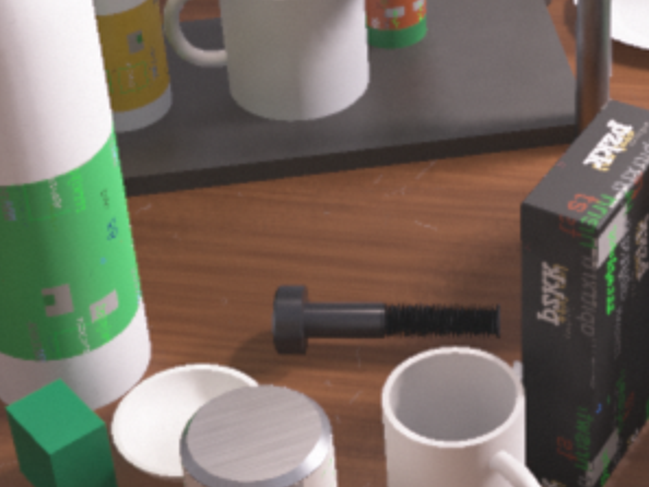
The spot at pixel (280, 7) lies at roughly 111.9 centimetres from the camera.
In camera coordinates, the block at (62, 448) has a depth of 91.8 centimetres.
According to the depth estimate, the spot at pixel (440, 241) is 109.2 centimetres from the camera.
